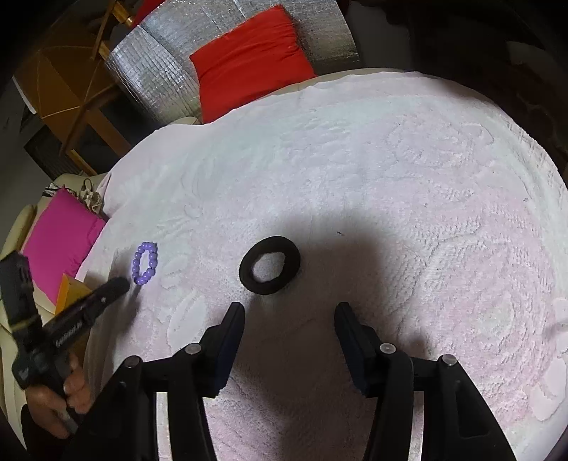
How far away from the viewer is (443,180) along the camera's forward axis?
0.131 m

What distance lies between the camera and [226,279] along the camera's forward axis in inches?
6.56

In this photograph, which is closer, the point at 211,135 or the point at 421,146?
the point at 421,146

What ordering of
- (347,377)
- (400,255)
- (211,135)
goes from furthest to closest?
(211,135) → (400,255) → (347,377)

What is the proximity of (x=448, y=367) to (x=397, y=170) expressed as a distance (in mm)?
148

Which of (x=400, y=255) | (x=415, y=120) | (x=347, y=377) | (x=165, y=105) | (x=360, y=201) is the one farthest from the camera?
(x=165, y=105)

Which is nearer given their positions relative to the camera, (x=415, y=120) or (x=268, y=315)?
(x=268, y=315)

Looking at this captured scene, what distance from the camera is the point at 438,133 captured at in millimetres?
154

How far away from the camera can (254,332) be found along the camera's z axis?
0.443 ft

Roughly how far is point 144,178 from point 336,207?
0.563m

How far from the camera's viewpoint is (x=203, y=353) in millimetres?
73

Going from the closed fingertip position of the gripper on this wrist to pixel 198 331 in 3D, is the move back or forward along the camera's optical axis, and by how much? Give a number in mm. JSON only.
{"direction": "forward", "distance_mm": 22}

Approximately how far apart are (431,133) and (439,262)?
0.141 meters

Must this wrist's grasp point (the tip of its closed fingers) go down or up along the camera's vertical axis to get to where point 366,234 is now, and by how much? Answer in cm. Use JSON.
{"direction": "up", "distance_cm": 4.6}

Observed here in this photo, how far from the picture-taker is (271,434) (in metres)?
0.094

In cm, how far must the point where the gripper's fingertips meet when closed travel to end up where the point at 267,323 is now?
1.9

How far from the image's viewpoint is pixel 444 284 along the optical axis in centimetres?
10.1

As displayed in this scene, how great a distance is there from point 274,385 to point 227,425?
4.7cm

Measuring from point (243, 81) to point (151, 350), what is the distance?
719mm

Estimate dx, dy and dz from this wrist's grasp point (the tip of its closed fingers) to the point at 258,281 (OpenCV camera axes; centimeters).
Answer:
(-2.2, -1.4, 2.5)

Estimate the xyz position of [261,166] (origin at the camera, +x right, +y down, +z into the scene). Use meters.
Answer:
(-0.029, -0.091, 0.227)

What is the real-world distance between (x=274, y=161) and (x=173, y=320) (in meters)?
0.188

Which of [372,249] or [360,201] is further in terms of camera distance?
[360,201]

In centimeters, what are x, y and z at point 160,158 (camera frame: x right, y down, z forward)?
(-32.9, -23.6, 46.0)

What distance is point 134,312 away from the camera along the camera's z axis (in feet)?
0.648

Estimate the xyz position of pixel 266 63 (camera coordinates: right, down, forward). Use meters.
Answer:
(-0.066, -0.572, 0.485)

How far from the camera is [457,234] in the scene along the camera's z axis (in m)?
0.109
